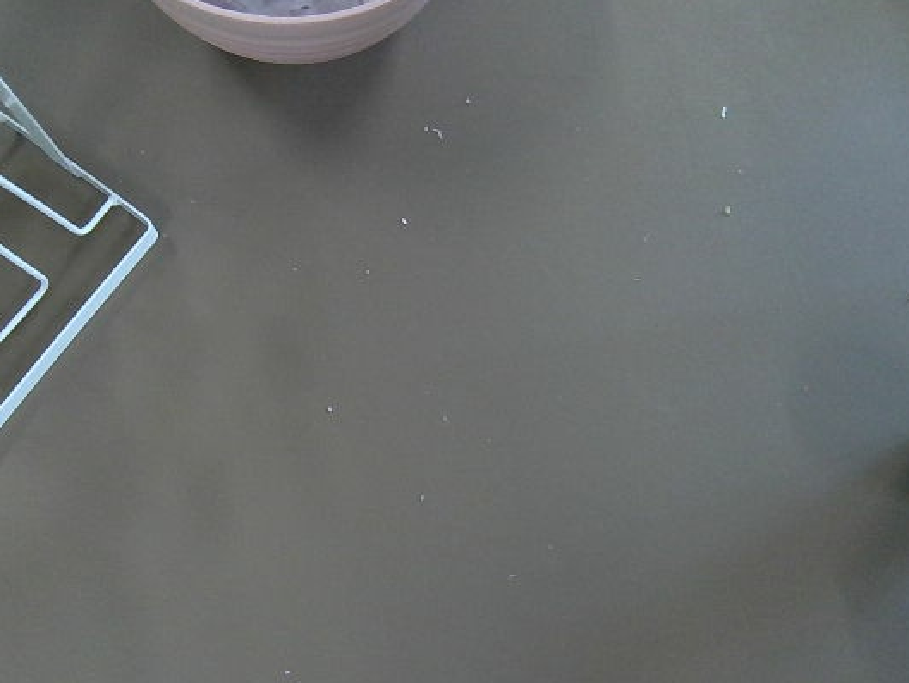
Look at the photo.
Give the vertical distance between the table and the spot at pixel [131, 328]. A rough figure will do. About 0 inches.
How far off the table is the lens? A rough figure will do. About 16 inches.
